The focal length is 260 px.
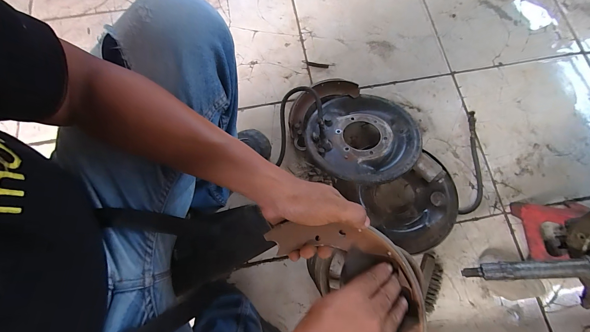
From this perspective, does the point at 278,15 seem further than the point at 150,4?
Yes

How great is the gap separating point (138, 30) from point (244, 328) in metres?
0.500

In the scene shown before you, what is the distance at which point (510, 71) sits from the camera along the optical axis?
2.464ft

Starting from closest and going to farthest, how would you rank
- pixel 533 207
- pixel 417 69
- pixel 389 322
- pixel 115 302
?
pixel 389 322
pixel 115 302
pixel 533 207
pixel 417 69

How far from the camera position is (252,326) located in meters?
0.496

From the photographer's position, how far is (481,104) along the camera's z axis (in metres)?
0.721

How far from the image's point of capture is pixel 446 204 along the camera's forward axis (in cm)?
60.3

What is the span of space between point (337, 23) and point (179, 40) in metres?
0.649

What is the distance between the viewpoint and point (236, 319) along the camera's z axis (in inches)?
19.27

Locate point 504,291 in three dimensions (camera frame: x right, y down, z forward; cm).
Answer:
(45.8, 27.4, 57.5)

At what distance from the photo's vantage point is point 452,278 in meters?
0.615

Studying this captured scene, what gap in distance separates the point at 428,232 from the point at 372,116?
0.306m

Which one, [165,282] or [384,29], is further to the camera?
[384,29]

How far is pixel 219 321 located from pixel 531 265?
0.520 meters

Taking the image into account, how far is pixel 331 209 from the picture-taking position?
10.68 inches

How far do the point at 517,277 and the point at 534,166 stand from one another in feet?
1.390

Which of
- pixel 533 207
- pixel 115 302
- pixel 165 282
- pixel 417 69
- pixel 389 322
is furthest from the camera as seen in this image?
pixel 417 69

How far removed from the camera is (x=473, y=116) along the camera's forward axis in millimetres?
709

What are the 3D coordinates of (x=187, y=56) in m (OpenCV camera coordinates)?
(-0.118, -0.120, 0.289)

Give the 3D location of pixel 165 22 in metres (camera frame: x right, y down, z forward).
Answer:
(-0.137, -0.151, 0.277)

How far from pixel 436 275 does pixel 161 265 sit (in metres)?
0.566

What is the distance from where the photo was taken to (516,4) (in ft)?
2.607

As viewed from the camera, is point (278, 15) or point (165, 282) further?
point (278, 15)
